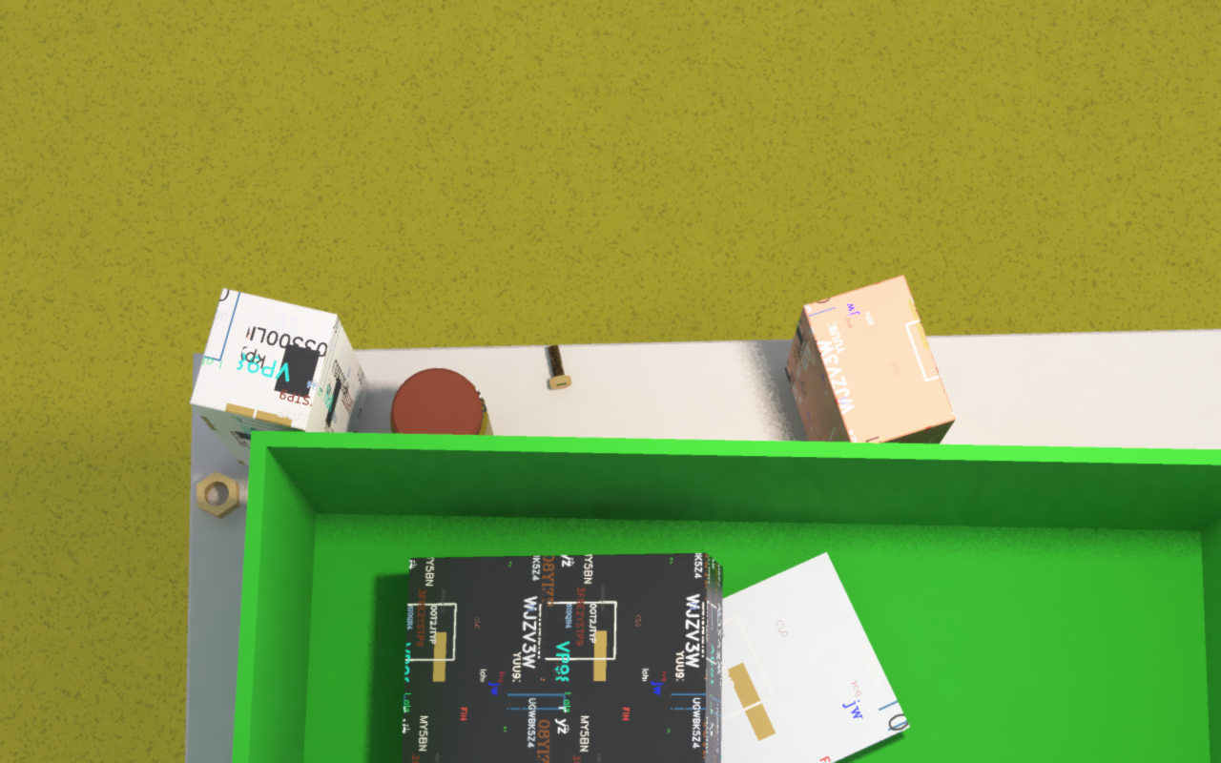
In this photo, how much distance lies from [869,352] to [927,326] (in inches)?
46.03

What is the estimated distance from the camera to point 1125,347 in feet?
5.003

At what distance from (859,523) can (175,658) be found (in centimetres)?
114.6

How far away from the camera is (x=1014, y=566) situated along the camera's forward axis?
148.8 cm

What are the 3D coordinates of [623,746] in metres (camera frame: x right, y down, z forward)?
(0.008, 0.221, 1.379)

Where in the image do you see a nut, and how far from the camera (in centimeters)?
(213, 483), 149.5 centimeters

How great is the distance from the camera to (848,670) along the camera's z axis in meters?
1.450

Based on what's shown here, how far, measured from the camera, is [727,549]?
1.491m

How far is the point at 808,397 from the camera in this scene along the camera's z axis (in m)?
1.456

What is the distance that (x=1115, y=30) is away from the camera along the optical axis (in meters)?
2.589

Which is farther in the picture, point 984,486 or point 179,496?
point 179,496

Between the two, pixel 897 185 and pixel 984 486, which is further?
pixel 897 185

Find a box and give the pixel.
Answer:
[867, 370]

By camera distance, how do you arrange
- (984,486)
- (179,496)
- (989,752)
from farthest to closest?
(179,496) → (989,752) → (984,486)

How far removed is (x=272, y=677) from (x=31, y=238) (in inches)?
52.56

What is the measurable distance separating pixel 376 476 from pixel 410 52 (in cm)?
129.6

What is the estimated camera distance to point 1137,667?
147.2cm

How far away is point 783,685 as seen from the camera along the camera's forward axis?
57.01 inches

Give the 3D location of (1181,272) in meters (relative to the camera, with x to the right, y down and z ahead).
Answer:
(0.634, -0.121, 2.522)
